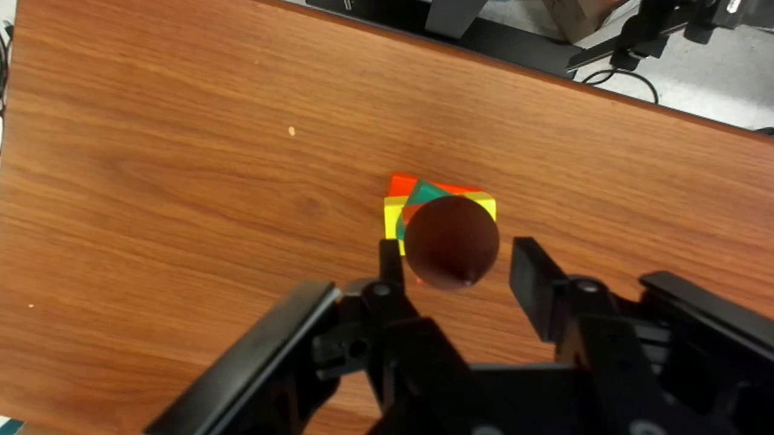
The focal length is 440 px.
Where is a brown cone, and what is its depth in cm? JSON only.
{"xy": [452, 234], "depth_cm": 16.9}
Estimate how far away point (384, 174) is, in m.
0.293
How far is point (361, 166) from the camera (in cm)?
29.2
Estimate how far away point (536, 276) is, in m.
0.144
